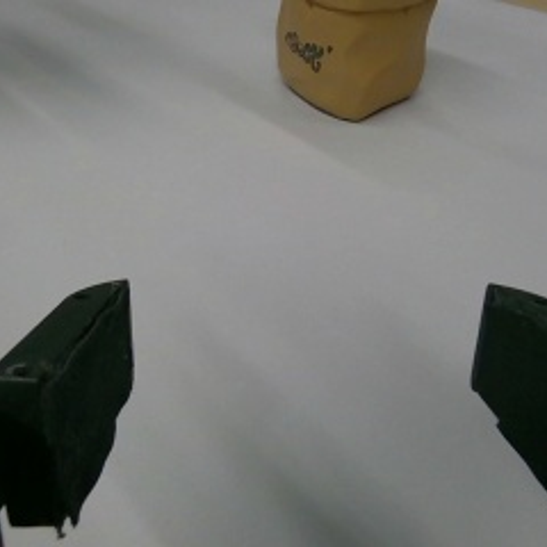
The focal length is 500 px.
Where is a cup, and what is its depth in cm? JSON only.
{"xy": [354, 51], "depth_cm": 24.1}
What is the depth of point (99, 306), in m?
0.08
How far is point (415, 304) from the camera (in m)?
0.19
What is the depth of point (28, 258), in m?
0.22
